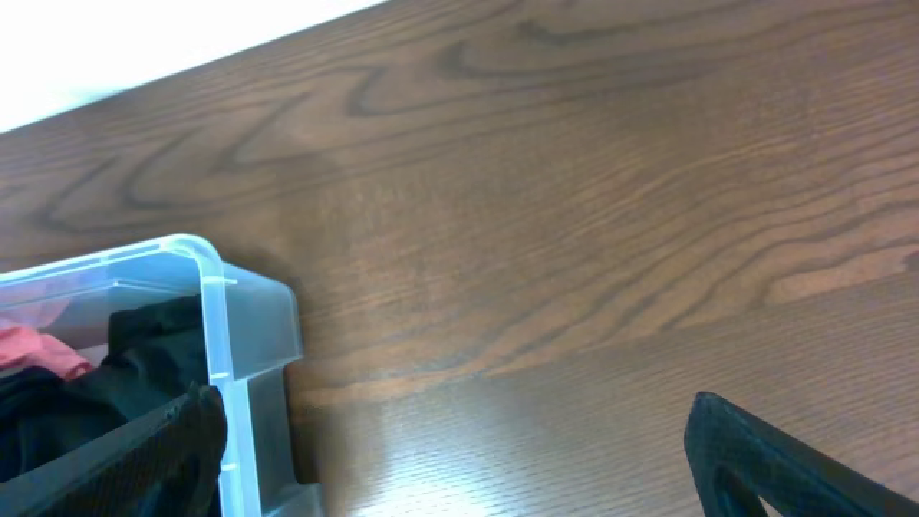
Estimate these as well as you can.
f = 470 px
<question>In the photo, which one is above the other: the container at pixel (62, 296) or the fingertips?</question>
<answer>The container at pixel (62, 296).</answer>
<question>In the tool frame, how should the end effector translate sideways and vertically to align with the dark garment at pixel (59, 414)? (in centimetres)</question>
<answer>Left 27.7 cm, down 16.3 cm.</answer>
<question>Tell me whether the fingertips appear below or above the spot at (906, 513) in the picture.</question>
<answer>Above.</answer>
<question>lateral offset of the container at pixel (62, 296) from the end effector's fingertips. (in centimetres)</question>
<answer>Left 27.9 cm.</answer>
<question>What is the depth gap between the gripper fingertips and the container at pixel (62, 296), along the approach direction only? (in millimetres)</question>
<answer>211 mm.</answer>
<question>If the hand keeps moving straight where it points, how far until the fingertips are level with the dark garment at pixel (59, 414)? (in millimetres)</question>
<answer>173 mm.</answer>
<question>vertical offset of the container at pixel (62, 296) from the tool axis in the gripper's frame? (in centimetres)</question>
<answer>Down 9.0 cm.</answer>
